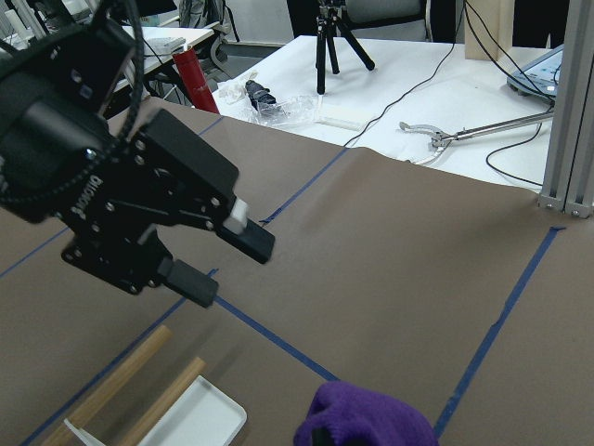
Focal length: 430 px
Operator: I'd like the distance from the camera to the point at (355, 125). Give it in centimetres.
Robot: I'd say 110.8cm.
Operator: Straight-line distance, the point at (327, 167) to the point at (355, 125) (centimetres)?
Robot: Just about 32.6cm.
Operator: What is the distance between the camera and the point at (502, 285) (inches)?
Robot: That's 21.3in.
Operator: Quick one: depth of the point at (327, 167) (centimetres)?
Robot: 82.9cm from the camera.
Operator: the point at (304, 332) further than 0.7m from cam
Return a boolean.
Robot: False
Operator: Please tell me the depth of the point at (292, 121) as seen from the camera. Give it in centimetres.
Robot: It's about 117.7cm away.
